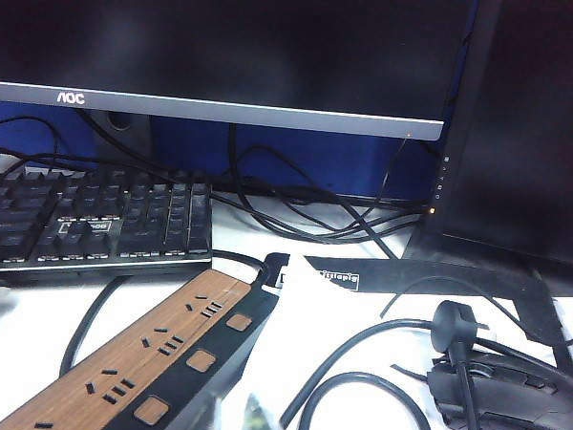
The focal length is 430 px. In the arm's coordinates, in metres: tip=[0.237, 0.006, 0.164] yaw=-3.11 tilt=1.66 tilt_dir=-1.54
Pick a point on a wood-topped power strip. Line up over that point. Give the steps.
Wood-topped power strip: pixel (130, 401)
Going straight down, the gripper lands: below the picture
Gap right in the picture ≈ -0.063 m
Gap up in the picture ≈ 0.097 m
Picture right, in the arm's axes = (cos(yaw), sin(yaw)) = (cos(-3.11), sin(-3.11)) = (-1.000, -0.032)
Picture up, in the arm's axes = (-sin(yaw), cos(yaw)) = (0.032, -1.000)
Move = gap right · picture right + gap up · picture up = -0.063 · (-1.000, -0.032) + 0.097 · (0.032, -1.000) = (0.066, -0.095) m
New position = tip + move = (0.237, 0.006) + (0.066, -0.095) = (0.303, -0.089) m
Distance to move = √(0.066² + (-0.095)²) = 0.116 m
Lined up before moving (within 0.02 m)? 0.116 ≥ 0.02, so no
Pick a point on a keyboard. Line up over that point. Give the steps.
Keyboard: pixel (32, 225)
Going straight down, the gripper lands: below the picture
Gap right in the picture ≈ -0.195 m
Gap up in the picture ≈ 0.260 m
Picture right, in the arm's axes = (cos(yaw), sin(yaw)) = (cos(-3.11), sin(-3.11)) = (-1.000, -0.032)
Picture up, in the arm's axes = (-sin(yaw), cos(yaw)) = (0.032, -1.000)
Move = gap right · picture right + gap up · picture up = -0.195 · (-1.000, -0.032) + 0.260 · (0.032, -1.000) = (0.203, -0.254) m
New position = tip + move = (0.237, 0.006) + (0.203, -0.254) = (0.440, -0.248) m
Distance to move = √(0.203² + (-0.254)²) = 0.325 m
Lined up before moving (within 0.02 m)? 0.325 ≥ 0.02, so no
